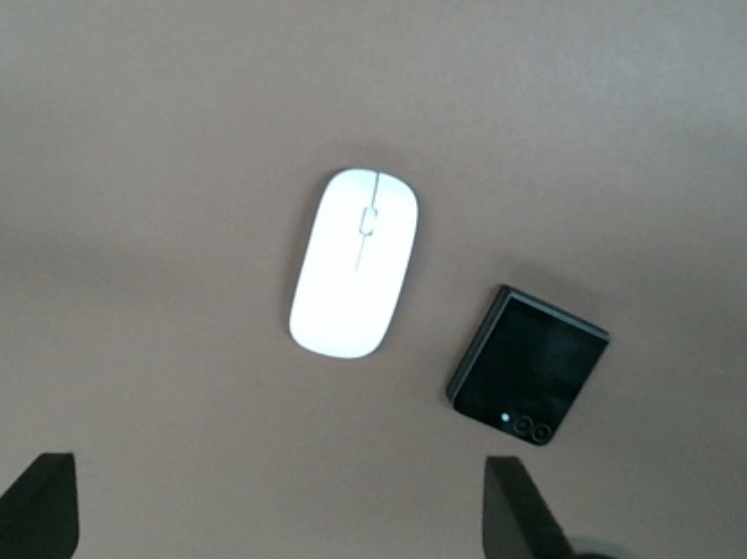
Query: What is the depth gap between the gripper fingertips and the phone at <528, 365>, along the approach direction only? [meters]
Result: about 0.245 meters
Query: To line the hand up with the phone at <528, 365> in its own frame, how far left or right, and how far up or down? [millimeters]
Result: right: 131 millimeters, down: 38 millimeters
